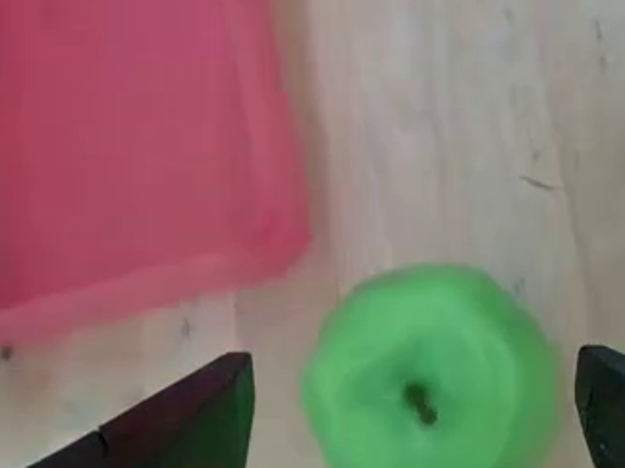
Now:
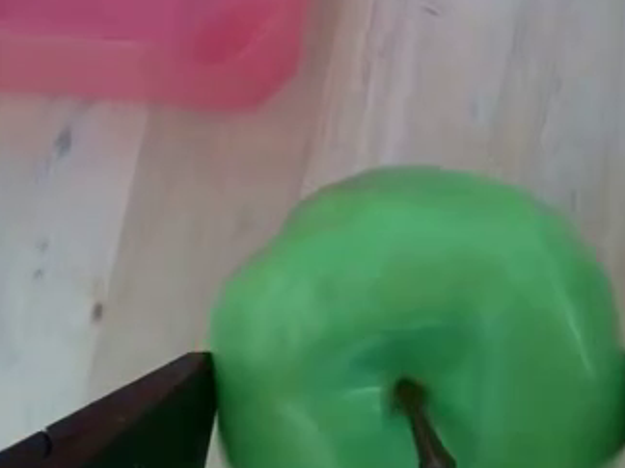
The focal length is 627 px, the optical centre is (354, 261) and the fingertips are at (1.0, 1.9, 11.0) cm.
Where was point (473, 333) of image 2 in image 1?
[440, 349]
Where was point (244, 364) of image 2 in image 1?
[326, 397]
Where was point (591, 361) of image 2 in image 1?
[509, 343]
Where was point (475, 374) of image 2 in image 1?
[448, 371]
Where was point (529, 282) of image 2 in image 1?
[462, 314]
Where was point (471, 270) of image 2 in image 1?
[431, 316]
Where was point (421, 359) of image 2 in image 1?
[416, 371]
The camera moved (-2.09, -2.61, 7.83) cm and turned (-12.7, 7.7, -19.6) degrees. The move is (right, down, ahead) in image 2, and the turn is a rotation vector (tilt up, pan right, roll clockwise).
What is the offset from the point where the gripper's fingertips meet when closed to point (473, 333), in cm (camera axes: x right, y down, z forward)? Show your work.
In image 1: (440, 349)
Lens distortion: small
Without the rotation = (440, 349) rotated by (12.7, -7.7, 19.6) degrees = (346, 221)
Shift in x = 346 - 473 = -127 px
Pixels from centre = 346 - 354 = -8 px
Depth = (focal length × move right - pixels from centre × move ahead) / shift = (627 × (-2.09) - (-8) × 7.83) / (-127) = (-1310.43 - (-62.64)) / (-127) = -1247.79 / (-127) = 9.8 cm
Right of the camera = (x - centre x) × depth / focal length = (473 - 354) × 9.8 / 627 = 1.9 cm
Down from the camera = (y - centre y) × depth / focal length = (333 - 261) × 9.8 / 627 = 1.1 cm
From the fingertips = (right, down, depth) - fingertips = (1.9, 1.1, 9.8) - (1.0, 1.9, 11.0) = (0.9, -0.8, -1.2) cm
Between the fingers? maybe
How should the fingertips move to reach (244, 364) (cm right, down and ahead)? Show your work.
In image 1: (326, 397)
Lens distortion: small
Without the rotation = (326, 397) rotated by (12.7, -7.7, 19.6) degrees = (223, 228)
Shift in y = 228 - 364 = -136 px
Pixels from centre = 228 - 261 = -33 px
Depth = (focal length × move down - pixels from centre × move ahead) / shift = (627 × (-2.61) - (-33) × 7.83) / (-136) = (-1636.47 - (-258.39)) / (-136) = -1378.08 / (-136) = 10.1 cm
Right of the camera = (x - centre x) × depth / focal length = (244 - 354) × 10.1 / 627 = -1.8 cm
Down from the camera = (y - centre y) × depth / focal length = (364 - 261) × 10.1 / 627 = 1.7 cm
From the fingertips = (right, down, depth) - fingertips = (-1.8, 1.7, 10.1) - (1.0, 1.9, 11.0) = (-2.8, -0.2, -0.9) cm
Between the fingers? maybe
